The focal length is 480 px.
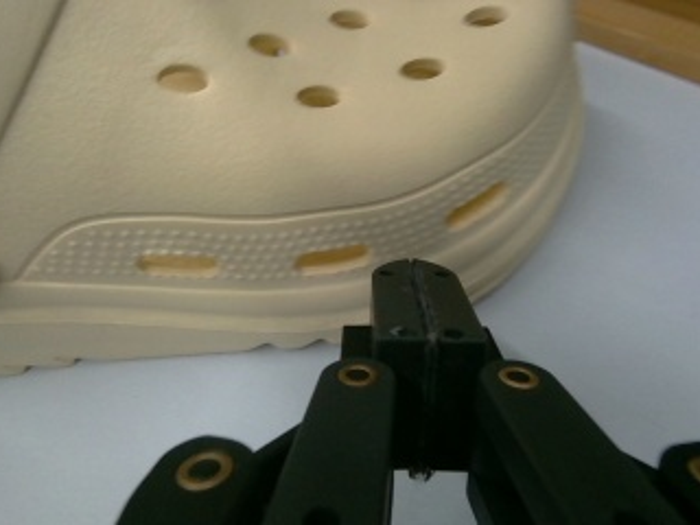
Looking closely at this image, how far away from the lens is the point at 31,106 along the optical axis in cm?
9.5

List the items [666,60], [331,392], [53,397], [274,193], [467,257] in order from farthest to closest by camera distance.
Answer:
1. [666,60]
2. [53,397]
3. [467,257]
4. [274,193]
5. [331,392]

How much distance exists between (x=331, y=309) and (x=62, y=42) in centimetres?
7.9

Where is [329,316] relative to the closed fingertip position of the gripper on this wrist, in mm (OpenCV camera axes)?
(-17, 7, 9)

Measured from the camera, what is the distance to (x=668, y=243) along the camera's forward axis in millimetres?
140

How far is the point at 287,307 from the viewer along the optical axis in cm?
11.7

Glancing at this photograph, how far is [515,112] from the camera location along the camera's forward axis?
4.22 inches

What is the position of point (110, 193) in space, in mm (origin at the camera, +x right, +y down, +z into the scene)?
(-50, -14, 100)

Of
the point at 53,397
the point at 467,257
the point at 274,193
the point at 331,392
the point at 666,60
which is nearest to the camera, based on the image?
the point at 331,392

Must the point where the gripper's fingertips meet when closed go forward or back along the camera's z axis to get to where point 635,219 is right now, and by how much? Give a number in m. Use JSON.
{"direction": "forward", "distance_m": 0.034}

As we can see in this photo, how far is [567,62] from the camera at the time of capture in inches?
4.88

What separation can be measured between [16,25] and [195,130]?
35 mm

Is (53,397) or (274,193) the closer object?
(274,193)

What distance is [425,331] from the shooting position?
0.247ft

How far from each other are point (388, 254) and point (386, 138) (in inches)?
1.00

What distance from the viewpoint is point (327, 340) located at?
127mm

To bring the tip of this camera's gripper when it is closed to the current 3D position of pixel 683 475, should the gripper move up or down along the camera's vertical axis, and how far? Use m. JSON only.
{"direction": "down", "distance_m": 0.018}

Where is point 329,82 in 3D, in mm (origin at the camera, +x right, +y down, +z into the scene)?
(-5, -40, 107)

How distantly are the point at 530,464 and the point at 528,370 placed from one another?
0.02m

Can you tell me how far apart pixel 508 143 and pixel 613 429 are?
7.4cm

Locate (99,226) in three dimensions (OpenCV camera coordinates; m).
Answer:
(-0.054, -0.008, 0.103)

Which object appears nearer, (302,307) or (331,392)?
(331,392)

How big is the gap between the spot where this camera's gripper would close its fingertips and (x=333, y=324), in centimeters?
2.0

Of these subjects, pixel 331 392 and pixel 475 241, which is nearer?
pixel 331 392

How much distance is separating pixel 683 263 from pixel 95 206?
0.16 meters

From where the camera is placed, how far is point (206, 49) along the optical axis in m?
0.10

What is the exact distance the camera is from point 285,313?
119 mm
